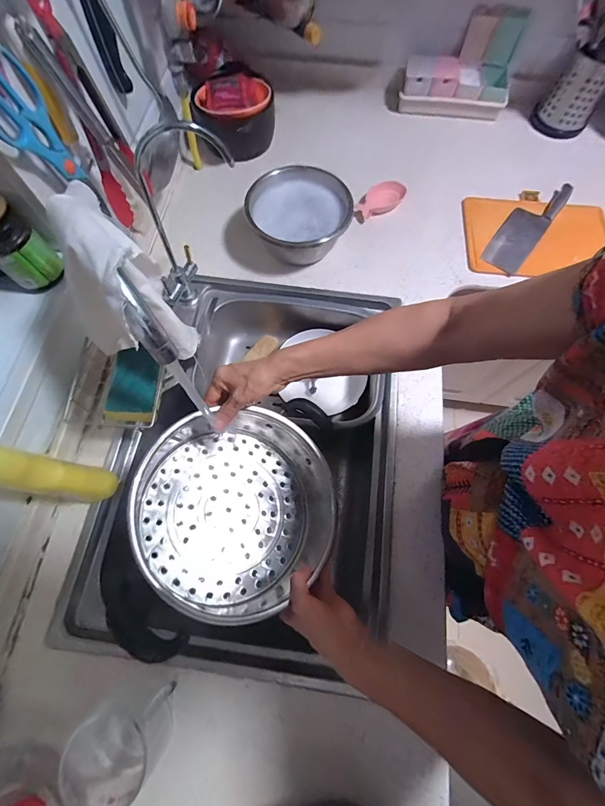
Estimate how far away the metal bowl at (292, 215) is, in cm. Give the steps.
Opposite edges: (244, 215), (353, 215)
Real size ≈ 21.0 cm
Size in pixels = 353 − 244 = 109 px
Focal length ≈ 330 px
Distance = focal length × real size / size in pixels = 330 × 21.0 / 109 = 63.6 cm
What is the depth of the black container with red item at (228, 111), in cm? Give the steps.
Opposite edges: (235, 70), (235, 161)
Real size ≈ 20.5 cm
Size in pixels = 161 − 70 = 91 px
Distance = focal length × real size / size in pixels = 330 × 20.5 / 91 = 74.3 cm
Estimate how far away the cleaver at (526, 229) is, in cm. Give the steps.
Opposite edges: (568, 183), (504, 273)
Real size ≈ 23.0 cm
Size in pixels = √((568 − 504)² + (273 − 183)²) = 110 px
Distance = focal length × real size / size in pixels = 330 × 23.0 / 110 = 69.0 cm
